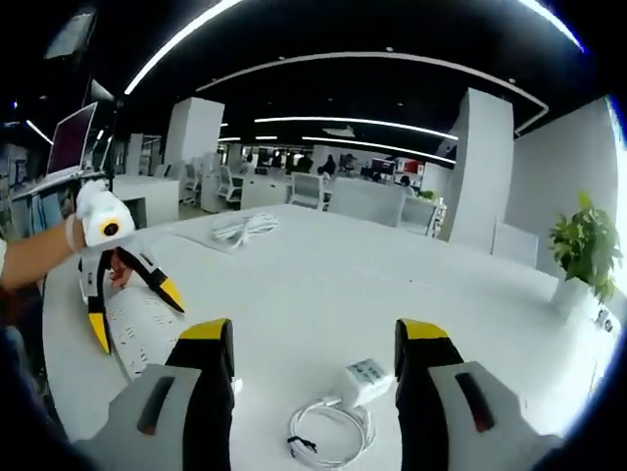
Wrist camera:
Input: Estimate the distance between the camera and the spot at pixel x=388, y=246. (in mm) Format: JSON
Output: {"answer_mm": 655}
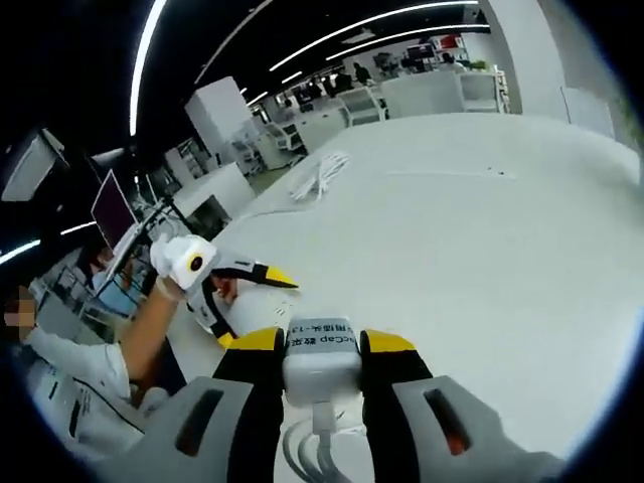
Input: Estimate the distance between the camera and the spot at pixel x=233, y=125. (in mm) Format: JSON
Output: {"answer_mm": 3771}
